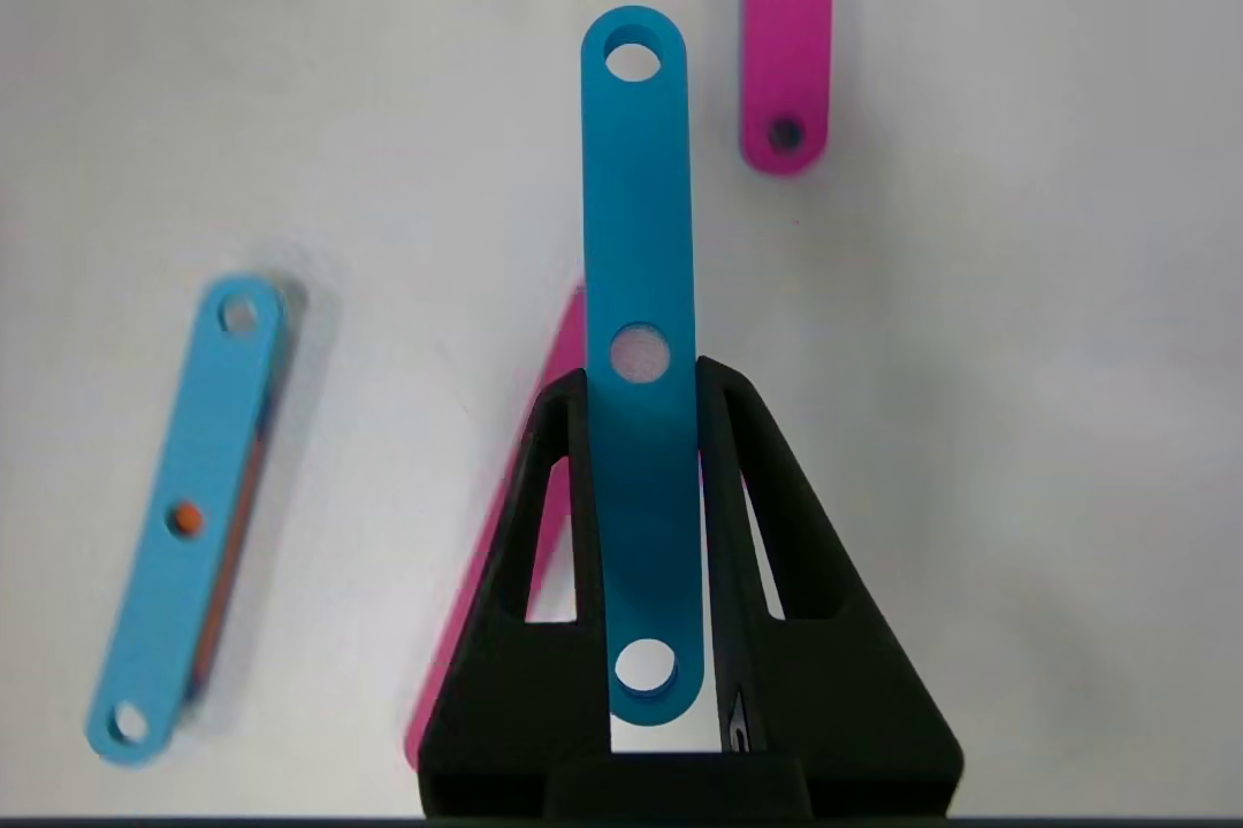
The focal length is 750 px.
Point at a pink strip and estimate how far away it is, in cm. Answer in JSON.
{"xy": [800, 84], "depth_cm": 17.2}
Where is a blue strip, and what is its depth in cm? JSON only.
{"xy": [637, 113], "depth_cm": 12.7}
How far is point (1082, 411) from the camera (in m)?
0.179
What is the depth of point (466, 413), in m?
0.186
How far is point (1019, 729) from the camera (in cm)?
17.8
